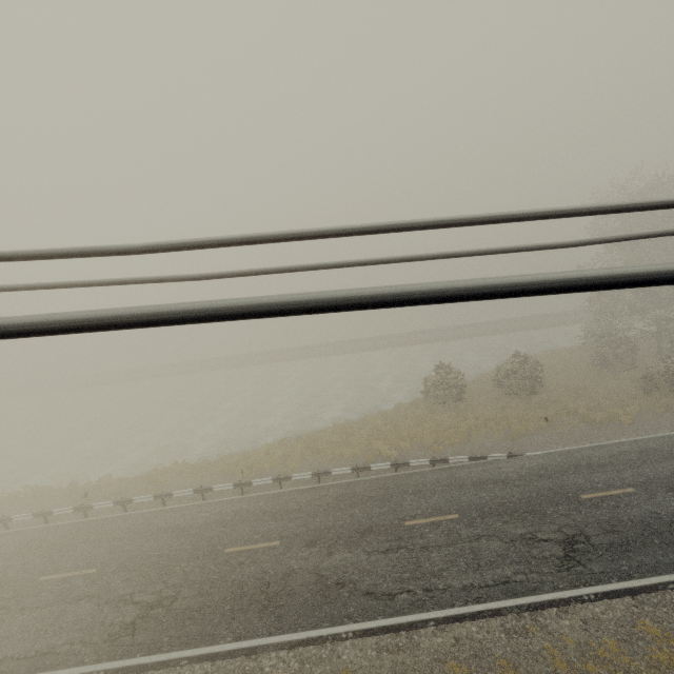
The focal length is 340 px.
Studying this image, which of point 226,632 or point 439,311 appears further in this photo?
point 439,311

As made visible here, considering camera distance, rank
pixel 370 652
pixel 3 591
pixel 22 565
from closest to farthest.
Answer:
pixel 370 652 < pixel 3 591 < pixel 22 565

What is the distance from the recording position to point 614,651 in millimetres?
8859

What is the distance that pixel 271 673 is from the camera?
944cm

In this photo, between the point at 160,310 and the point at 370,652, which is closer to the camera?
the point at 160,310

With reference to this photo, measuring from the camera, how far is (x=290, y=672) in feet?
30.9

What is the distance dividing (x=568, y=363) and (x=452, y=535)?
76.5ft

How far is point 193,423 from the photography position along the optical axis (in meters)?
29.5

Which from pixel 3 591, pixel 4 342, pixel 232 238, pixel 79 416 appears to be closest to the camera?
pixel 232 238

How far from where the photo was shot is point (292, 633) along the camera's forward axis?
10.3m

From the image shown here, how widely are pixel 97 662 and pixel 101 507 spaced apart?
8.19 metres

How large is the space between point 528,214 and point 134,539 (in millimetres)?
19130

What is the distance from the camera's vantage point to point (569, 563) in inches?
442

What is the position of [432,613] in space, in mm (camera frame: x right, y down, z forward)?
(2914, 8453, 10305)

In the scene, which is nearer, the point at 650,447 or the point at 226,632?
the point at 226,632

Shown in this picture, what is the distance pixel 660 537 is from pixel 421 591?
8630mm

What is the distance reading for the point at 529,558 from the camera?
11.6 metres

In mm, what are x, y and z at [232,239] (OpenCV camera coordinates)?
(-721, -671, 2320)

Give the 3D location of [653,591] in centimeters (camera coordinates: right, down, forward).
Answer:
(956, 768, 1018)

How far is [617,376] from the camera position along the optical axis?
84.9 ft
